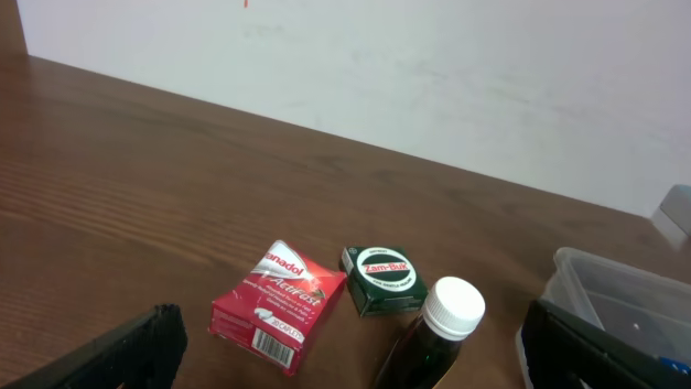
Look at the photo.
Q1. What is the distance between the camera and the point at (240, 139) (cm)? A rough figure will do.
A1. Somewhere near 54 cm.

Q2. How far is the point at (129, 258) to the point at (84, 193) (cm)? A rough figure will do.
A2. Roughly 11 cm.

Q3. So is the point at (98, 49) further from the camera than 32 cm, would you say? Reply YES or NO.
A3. YES

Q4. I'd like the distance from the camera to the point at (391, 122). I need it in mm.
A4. About 619 mm from the camera.

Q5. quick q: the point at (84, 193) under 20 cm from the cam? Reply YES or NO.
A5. NO

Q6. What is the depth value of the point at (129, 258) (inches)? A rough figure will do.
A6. I'd say 12 in.

